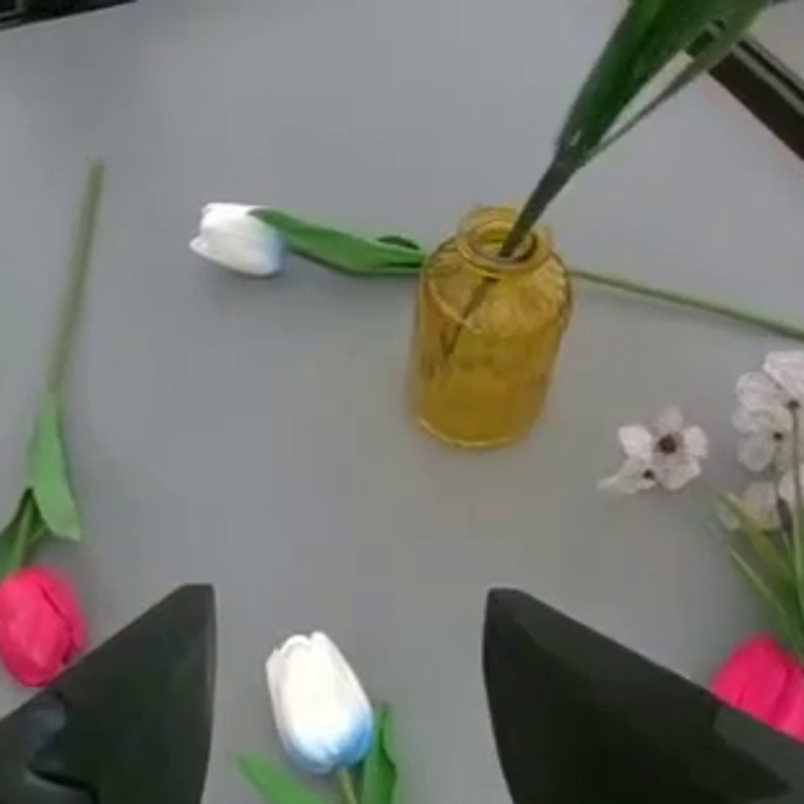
Query: If the photo were cut vertically halfway between the white tulip at (x=321, y=706) and the pink-red tulip at (x=761, y=680), would the white tulip at (x=321, y=706) be on the left or right piece?
Result: left
Query: Exchanging the white tulip at (x=321, y=706) with the pink-red tulip at (x=761, y=680), does the white tulip at (x=321, y=706) travel toward the image's left or right side?
Result: right
